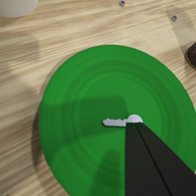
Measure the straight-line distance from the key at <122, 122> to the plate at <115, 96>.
33 millimetres
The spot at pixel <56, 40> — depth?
200 millimetres
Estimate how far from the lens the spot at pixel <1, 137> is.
151 millimetres
